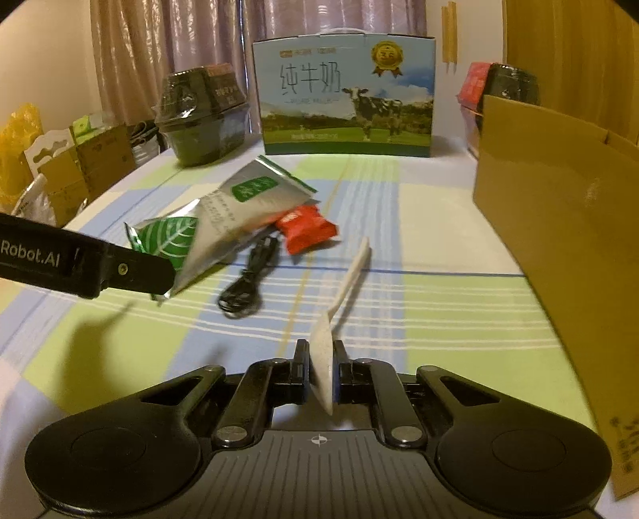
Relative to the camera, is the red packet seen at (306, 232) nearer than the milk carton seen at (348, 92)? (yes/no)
Yes
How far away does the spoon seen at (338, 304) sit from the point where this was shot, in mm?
About 200 millimeters
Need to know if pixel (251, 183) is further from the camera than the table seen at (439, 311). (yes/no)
Yes
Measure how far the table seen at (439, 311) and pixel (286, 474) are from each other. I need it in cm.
About 17.2 centimeters
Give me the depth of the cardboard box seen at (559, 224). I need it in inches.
About 6.1 inches
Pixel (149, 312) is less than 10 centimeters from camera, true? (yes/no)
No
